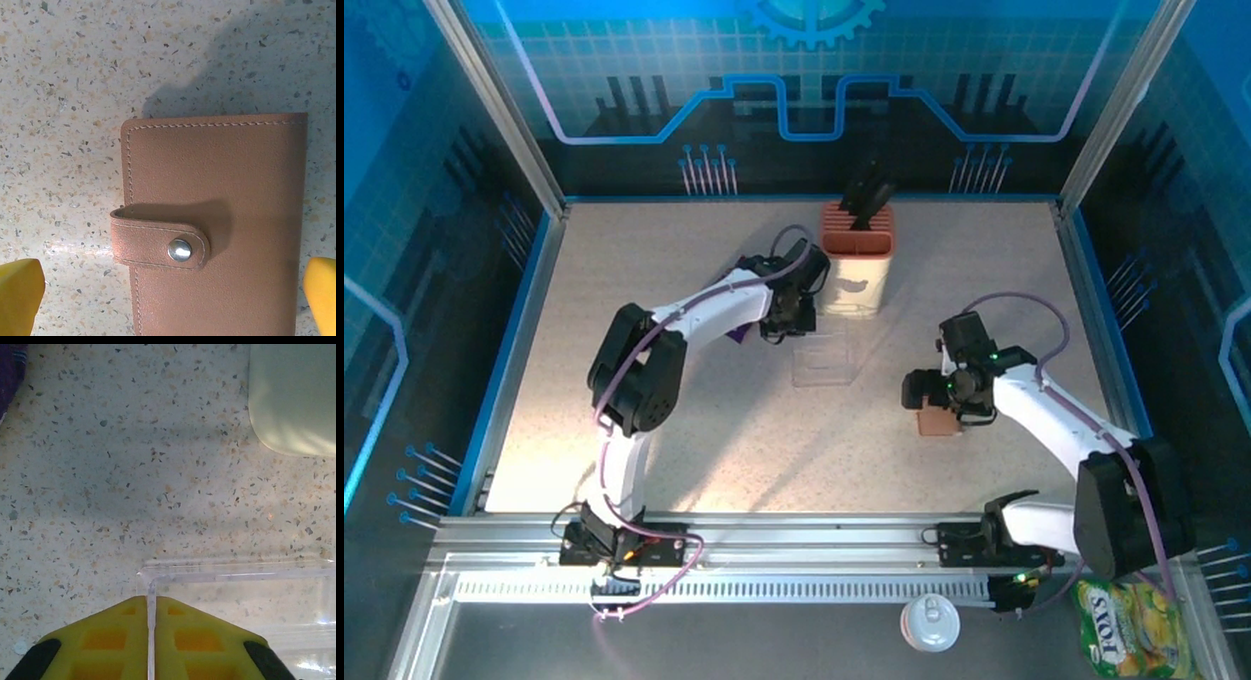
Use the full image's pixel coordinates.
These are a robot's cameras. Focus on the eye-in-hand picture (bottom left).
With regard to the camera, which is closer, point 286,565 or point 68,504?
point 68,504

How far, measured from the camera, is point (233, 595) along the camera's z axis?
0.152 metres

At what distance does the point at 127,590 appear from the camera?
0.142 m

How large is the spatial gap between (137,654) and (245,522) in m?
0.104

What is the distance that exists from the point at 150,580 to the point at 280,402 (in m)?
0.105

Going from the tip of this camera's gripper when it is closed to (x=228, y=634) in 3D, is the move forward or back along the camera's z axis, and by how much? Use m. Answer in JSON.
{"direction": "back", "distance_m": 0.027}

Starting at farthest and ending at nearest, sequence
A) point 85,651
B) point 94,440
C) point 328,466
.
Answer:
1. point 328,466
2. point 94,440
3. point 85,651

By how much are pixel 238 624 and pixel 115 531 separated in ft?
0.284

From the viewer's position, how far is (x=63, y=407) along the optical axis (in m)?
0.124

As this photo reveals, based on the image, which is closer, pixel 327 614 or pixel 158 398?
pixel 158 398

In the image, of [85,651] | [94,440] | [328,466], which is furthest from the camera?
[328,466]

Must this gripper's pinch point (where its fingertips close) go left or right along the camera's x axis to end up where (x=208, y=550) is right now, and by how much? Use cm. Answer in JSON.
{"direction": "right", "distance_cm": 2.7}

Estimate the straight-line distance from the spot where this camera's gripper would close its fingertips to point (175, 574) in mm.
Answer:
53

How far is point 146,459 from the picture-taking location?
5.26 inches

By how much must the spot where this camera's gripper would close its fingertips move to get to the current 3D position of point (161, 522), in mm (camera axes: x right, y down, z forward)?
(2, -29, 47)

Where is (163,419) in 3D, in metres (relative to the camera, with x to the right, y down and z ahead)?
(-0.002, -0.045, 0.132)

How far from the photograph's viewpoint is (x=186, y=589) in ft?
0.483

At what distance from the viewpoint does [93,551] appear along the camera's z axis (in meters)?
0.136

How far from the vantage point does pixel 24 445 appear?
0.124m

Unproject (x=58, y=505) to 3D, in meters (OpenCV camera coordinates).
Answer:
(-0.054, -0.003, 0.130)

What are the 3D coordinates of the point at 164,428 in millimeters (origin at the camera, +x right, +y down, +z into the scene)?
(-2, -41, 133)

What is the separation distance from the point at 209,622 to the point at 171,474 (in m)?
0.081

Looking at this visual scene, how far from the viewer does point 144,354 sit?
126 millimetres

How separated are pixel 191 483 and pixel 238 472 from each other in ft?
0.081

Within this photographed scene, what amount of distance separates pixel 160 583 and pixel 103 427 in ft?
0.275

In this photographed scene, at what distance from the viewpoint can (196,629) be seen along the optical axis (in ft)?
0.230
